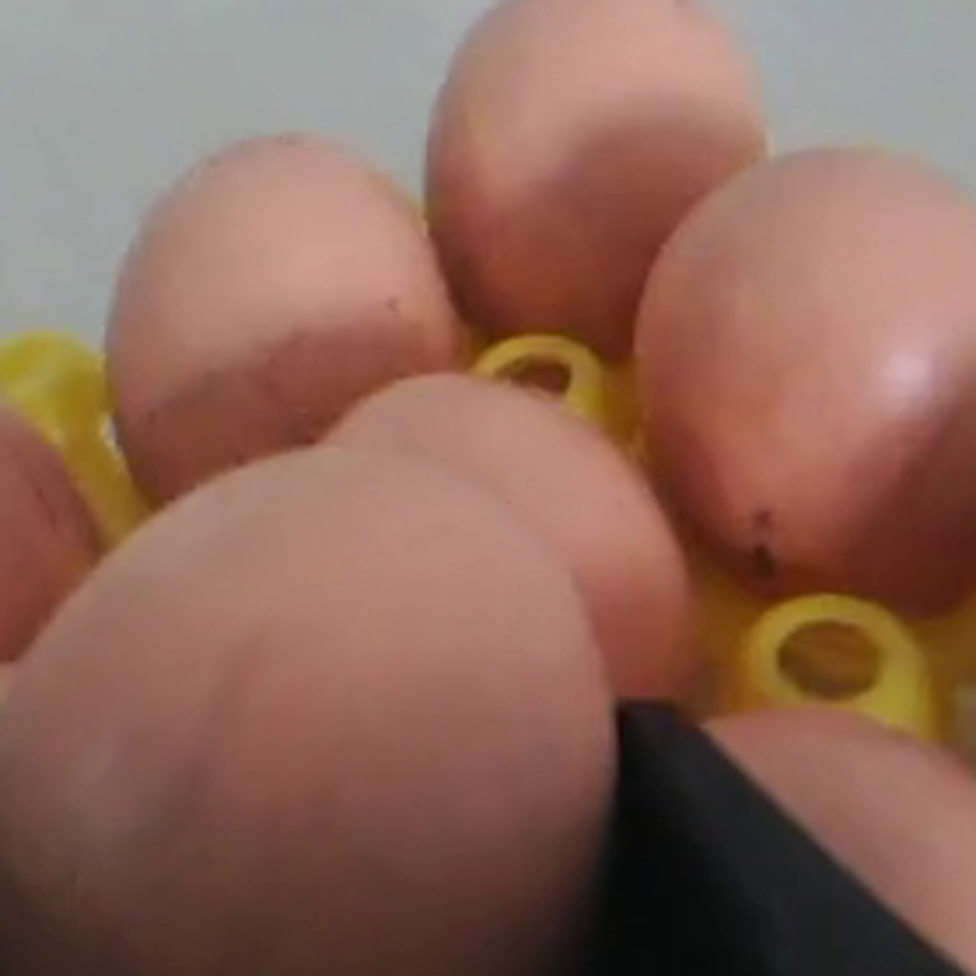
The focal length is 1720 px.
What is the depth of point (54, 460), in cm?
20.0
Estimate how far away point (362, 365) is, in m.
0.194
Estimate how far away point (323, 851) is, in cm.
9.5
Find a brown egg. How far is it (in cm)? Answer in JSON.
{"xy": [851, 376], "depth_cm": 16.9}
